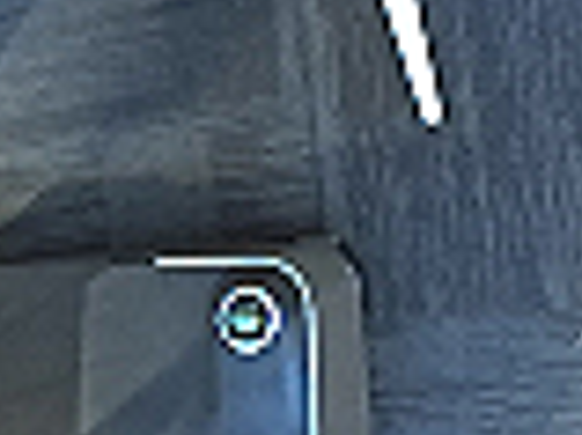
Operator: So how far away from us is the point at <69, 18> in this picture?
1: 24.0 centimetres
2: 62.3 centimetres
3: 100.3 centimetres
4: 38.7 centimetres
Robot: 3
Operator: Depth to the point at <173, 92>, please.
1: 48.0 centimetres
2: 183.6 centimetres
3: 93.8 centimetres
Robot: 3
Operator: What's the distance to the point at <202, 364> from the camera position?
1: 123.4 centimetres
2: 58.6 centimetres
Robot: 2
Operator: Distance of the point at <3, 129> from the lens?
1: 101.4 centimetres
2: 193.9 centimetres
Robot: 1
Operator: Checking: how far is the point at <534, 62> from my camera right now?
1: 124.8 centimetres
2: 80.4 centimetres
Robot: 2
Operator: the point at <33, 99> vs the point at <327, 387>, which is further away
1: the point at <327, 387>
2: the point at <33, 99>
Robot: 2
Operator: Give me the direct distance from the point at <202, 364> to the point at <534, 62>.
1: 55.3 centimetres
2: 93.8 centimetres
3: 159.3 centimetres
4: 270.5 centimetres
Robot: 1
